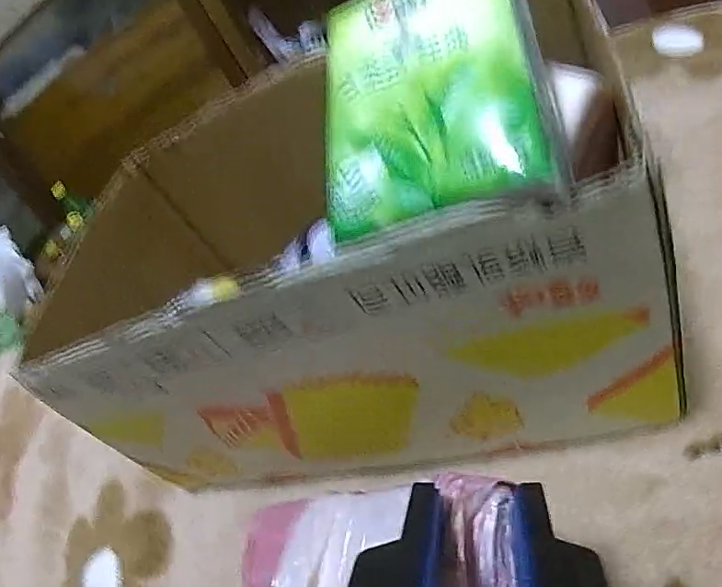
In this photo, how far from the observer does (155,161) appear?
29.3cm

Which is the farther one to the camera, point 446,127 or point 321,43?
point 321,43

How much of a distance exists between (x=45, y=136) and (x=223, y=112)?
4.629ft

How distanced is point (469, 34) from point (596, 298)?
6.9 centimetres

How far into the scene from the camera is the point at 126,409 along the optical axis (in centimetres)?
20.4

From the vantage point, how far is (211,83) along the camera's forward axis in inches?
52.34

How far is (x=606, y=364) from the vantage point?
147 millimetres

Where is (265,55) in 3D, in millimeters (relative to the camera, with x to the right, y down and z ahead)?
(-251, -575, 1289)

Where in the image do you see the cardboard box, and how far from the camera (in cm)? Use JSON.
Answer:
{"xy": [386, 353], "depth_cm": 15.4}

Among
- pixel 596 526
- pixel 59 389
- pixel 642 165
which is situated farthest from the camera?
pixel 59 389

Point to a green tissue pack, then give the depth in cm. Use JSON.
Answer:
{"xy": [437, 105], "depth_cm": 11.8}

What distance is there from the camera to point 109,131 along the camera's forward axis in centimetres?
139.1

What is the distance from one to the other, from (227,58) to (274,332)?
1.250m

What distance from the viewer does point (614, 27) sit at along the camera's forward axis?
4.447ft

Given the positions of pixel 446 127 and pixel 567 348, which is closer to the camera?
pixel 446 127

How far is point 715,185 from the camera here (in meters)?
0.221

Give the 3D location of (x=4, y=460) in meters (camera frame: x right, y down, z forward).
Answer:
(-0.321, 0.130, 0.411)

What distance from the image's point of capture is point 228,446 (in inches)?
8.60

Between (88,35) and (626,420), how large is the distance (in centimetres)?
151.2
